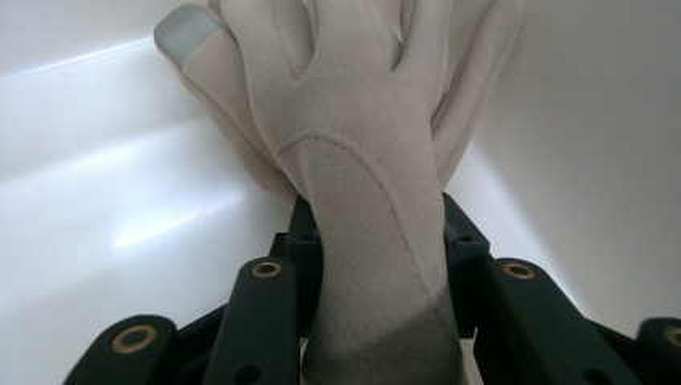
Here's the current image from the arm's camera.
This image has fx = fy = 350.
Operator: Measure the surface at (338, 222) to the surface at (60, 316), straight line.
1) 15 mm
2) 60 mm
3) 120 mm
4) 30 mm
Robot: 3
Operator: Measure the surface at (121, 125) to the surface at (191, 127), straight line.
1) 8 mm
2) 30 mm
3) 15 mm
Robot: 2
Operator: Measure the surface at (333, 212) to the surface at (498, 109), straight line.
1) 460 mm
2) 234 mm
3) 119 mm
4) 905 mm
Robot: 3
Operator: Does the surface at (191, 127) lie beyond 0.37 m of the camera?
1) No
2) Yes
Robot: 1
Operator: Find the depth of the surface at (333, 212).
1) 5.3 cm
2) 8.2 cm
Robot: 2
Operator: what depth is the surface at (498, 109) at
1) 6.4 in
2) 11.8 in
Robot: 1
